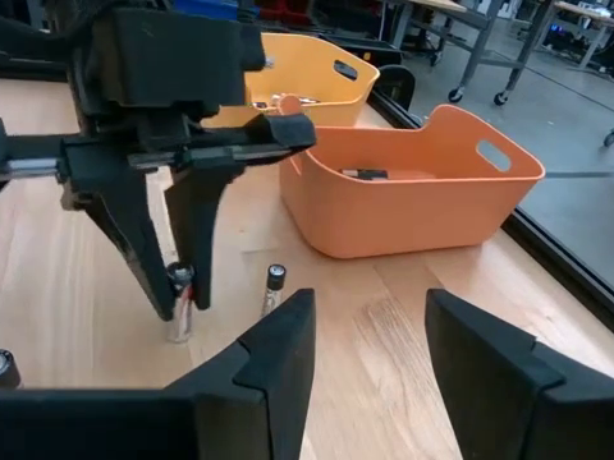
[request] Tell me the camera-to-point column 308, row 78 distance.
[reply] 53.0cm.
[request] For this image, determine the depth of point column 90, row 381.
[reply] 21.1cm.
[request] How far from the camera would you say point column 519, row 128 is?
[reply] 329.0cm.
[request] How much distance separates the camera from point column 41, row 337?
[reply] 22.6cm.
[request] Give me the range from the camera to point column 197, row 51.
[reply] 15.6cm.
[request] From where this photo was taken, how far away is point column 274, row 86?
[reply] 53.2cm.
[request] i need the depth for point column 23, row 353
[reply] 21.7cm.
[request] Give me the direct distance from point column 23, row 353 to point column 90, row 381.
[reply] 3.8cm.
